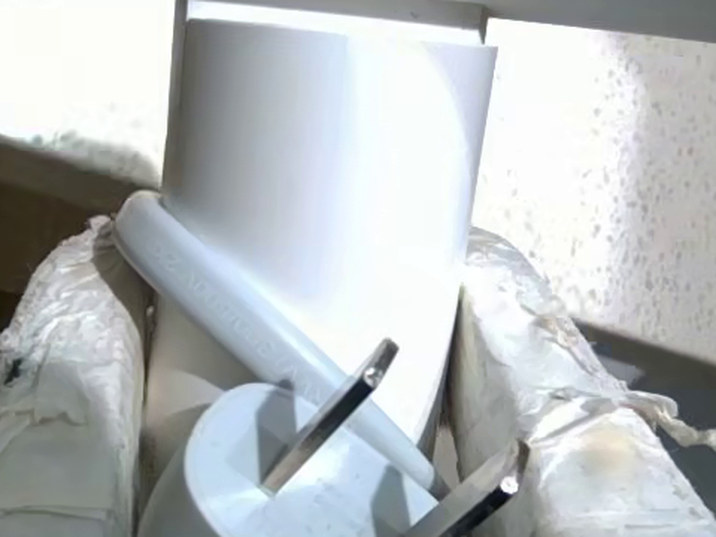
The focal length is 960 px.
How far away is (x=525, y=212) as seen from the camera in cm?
39.1

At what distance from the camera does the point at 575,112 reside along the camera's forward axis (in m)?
0.418

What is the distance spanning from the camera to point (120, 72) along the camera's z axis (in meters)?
0.304

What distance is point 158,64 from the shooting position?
313mm

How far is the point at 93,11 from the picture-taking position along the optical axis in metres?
0.302

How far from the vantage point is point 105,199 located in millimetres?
300
